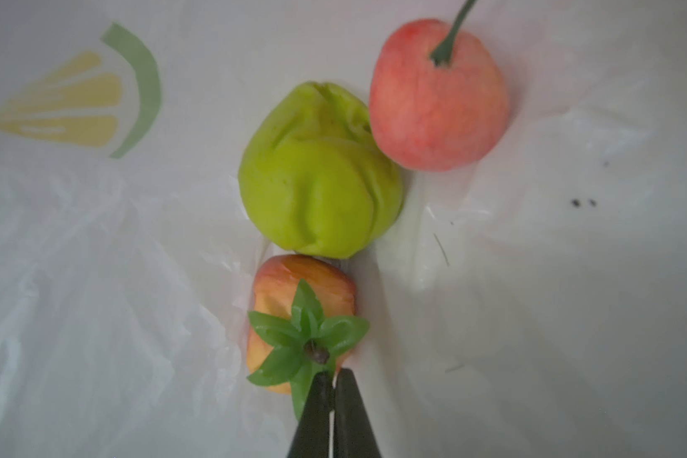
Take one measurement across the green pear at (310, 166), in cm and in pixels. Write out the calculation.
Real size ≈ 7.5 cm
Edge pixels: (264, 120), (379, 235)
Size in the image = sqrt((379 - 264)^2 + (235 - 120)^2) = 163 px
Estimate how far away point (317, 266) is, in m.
0.136
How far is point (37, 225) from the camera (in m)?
0.241
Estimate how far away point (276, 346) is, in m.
0.102
